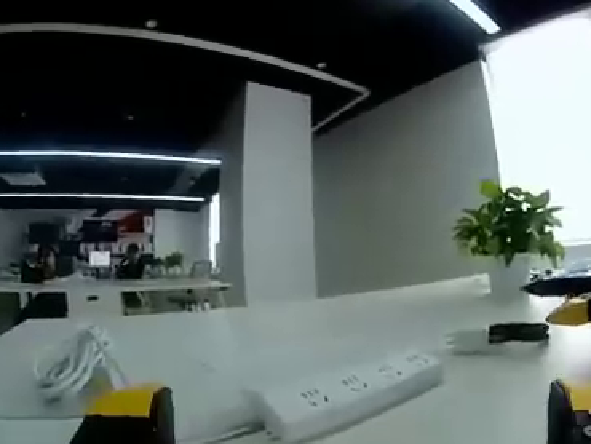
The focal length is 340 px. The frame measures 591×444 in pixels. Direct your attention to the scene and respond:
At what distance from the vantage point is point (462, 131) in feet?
8.08

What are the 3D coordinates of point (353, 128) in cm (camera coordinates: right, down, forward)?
(62.6, -104.3, 362.5)

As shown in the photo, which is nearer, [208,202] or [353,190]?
[353,190]

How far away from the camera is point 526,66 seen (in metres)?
1.97

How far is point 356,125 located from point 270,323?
320.4 centimetres

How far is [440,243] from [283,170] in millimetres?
1528

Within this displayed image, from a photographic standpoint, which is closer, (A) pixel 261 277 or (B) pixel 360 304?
(B) pixel 360 304

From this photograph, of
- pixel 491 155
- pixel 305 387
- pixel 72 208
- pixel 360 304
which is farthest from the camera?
pixel 72 208

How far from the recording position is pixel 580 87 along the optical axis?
1.60 metres

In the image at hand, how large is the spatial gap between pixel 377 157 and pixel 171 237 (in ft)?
11.27

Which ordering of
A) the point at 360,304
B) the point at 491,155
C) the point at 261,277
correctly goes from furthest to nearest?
the point at 261,277, the point at 491,155, the point at 360,304

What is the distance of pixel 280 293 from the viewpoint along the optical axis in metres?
2.90

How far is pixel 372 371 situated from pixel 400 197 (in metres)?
2.88

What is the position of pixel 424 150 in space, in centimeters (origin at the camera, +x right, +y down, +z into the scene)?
(112.1, -64.1, 279.3)

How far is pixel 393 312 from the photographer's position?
0.80 meters

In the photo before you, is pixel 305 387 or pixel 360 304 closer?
pixel 305 387

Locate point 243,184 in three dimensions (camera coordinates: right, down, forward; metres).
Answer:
(-0.446, -0.317, 2.853)

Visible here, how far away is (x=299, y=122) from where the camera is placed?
3.22 meters

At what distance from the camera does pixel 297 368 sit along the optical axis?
1.382 ft

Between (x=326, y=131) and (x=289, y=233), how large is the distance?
1.65 m

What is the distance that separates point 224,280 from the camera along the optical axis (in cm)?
307.5

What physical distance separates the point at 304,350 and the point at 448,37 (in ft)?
9.50

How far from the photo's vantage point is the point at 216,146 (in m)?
3.54
